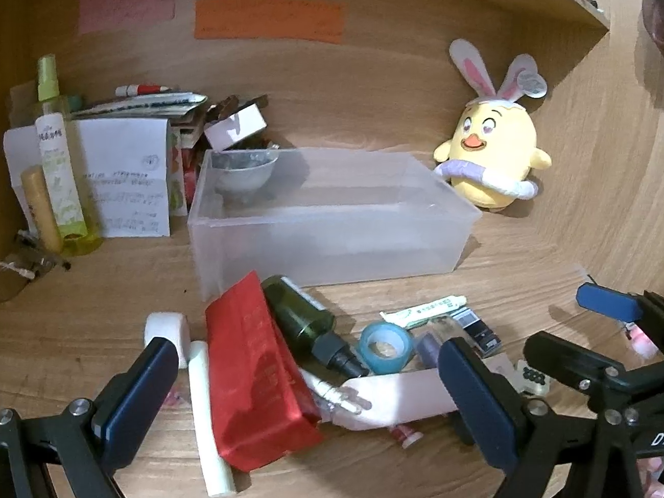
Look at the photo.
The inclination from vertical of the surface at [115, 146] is 2°.
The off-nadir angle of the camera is 55°.
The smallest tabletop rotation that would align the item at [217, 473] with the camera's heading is 27°.
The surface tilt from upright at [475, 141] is 21°.
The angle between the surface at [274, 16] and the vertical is 1°.
